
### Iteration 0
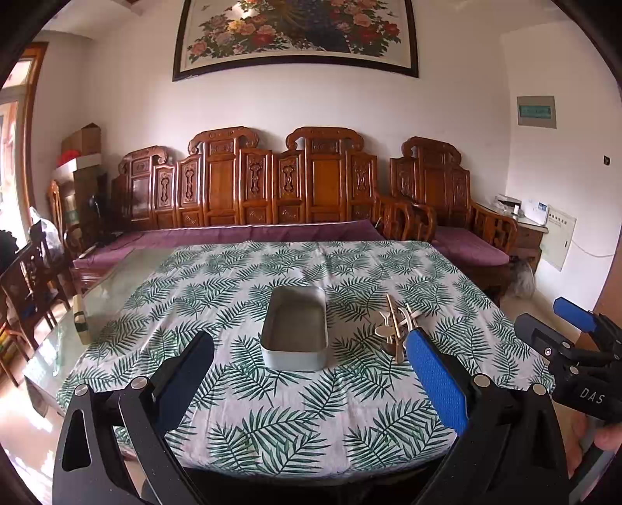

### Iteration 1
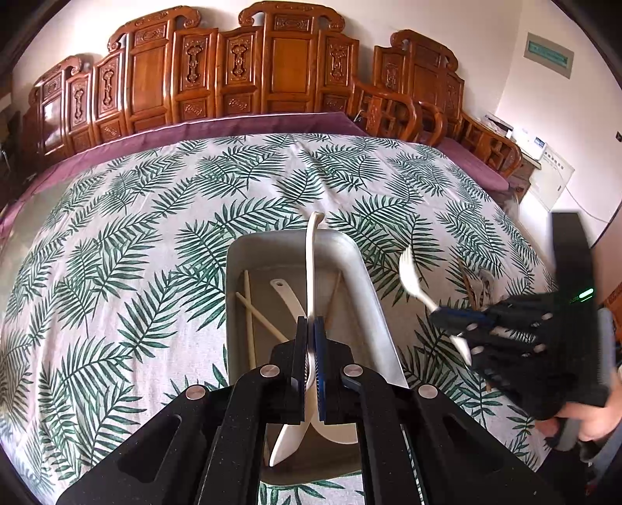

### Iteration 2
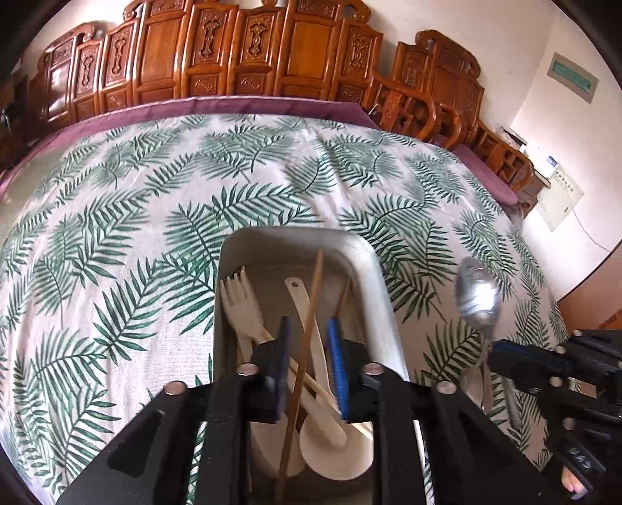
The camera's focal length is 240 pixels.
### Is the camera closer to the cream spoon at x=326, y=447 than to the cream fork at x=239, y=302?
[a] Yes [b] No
[a]

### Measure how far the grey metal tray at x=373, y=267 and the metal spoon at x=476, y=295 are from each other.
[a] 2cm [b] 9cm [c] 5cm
[b]

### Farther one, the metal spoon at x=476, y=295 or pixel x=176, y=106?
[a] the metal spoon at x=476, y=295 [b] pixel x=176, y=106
[b]

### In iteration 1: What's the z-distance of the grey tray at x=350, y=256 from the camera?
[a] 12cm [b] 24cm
[b]

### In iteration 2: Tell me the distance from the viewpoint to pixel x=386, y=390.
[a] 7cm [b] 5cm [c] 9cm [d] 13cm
[a]

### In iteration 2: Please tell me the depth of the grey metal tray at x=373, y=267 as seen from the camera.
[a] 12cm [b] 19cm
[b]

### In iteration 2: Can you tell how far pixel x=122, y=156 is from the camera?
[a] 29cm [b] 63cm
[a]

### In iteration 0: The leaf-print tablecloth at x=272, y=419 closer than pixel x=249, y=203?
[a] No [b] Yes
[b]

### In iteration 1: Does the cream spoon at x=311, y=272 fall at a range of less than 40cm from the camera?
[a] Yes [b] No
[a]

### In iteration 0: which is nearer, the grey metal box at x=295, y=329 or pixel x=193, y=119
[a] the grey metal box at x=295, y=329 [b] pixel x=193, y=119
[a]

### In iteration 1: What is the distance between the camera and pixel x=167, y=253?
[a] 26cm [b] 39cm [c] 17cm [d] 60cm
[a]

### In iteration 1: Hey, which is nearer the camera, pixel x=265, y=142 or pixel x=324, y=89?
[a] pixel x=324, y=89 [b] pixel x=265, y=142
[b]

